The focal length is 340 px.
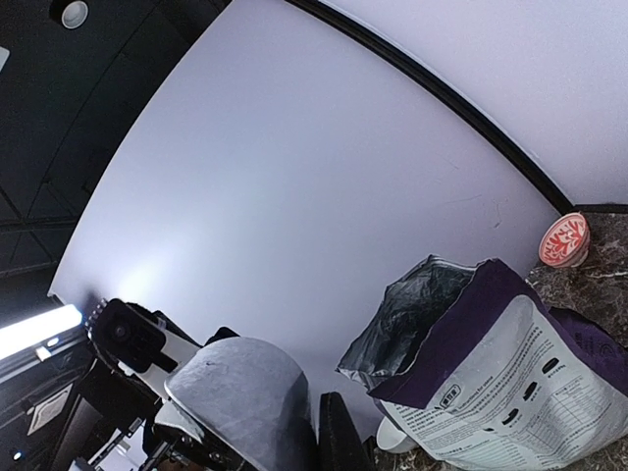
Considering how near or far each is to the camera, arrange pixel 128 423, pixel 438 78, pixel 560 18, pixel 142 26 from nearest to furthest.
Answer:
pixel 560 18 < pixel 438 78 < pixel 128 423 < pixel 142 26

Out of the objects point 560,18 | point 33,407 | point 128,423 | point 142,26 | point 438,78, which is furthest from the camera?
point 33,407

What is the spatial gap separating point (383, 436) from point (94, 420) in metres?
5.375

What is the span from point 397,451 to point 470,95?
28.54 inches

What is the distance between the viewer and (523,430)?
22.0 cm

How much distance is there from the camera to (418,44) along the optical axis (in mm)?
571

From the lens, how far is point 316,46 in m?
0.671

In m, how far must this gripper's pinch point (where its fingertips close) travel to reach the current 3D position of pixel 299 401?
0.013

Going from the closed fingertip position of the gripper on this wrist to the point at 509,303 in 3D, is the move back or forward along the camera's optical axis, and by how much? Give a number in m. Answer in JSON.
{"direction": "forward", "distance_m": 0.132}

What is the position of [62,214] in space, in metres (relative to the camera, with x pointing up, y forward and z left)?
(0.240, 3.023, 2.647)

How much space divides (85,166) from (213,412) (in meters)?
3.814

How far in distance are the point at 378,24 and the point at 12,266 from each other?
3.511 metres

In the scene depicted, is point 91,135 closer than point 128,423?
No

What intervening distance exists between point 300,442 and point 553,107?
0.603 metres

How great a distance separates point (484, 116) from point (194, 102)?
0.646 m

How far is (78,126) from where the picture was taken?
263.4 centimetres

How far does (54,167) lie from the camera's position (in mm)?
2617

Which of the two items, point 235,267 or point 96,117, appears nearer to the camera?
point 235,267

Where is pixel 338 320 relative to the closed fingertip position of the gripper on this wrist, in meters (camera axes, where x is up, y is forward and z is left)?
(-0.129, 0.617, -0.072)

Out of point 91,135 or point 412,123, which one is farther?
point 91,135

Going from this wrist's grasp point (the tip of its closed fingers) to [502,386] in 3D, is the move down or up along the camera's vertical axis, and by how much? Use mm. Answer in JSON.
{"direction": "down", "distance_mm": 69}

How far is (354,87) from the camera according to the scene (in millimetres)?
671

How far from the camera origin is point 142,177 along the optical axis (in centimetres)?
73.0

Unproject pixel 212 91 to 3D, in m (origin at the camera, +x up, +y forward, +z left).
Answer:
(0.329, 0.700, 0.209)

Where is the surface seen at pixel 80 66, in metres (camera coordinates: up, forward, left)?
(1.497, 2.250, 1.968)

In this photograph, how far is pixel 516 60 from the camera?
1.330 ft

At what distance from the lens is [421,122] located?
66.3 cm
